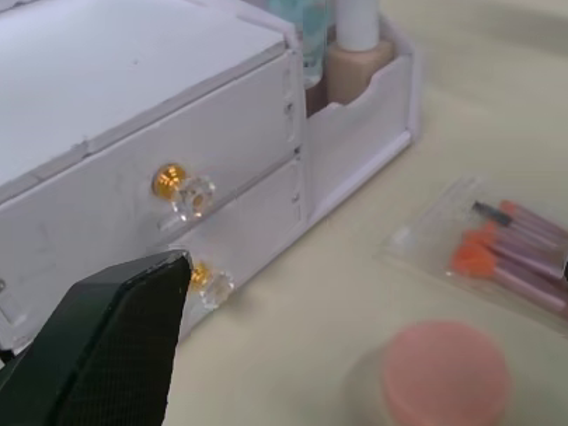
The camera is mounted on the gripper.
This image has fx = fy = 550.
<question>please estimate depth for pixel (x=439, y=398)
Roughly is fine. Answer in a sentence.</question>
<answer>From the viewpoint of this photo, pixel (x=439, y=398) is 22 cm away.</answer>
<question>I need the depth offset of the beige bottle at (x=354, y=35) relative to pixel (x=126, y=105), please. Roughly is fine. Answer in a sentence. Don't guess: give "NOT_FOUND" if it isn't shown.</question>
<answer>The distance from the camera to the beige bottle at (x=354, y=35) exceeds that to pixel (x=126, y=105) by 11 cm.</answer>
